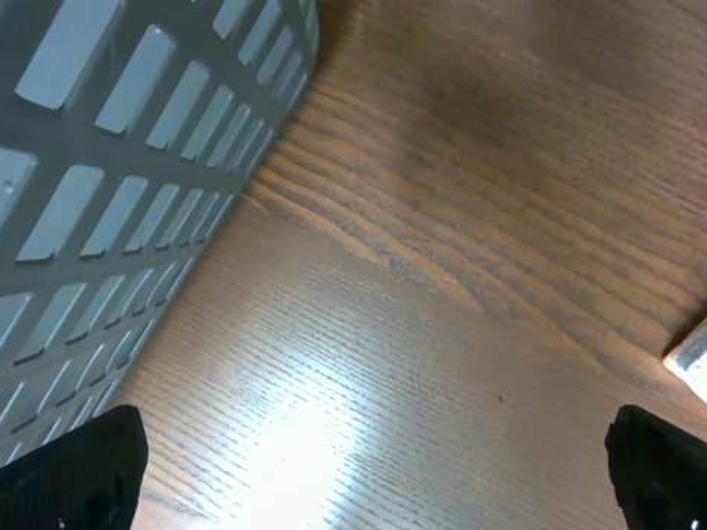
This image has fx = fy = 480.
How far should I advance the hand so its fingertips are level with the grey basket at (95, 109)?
4 centimetres
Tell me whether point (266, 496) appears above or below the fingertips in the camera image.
below
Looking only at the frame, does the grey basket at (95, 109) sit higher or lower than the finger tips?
higher
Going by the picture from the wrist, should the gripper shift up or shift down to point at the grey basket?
up
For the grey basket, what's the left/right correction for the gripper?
left by 6 centimetres
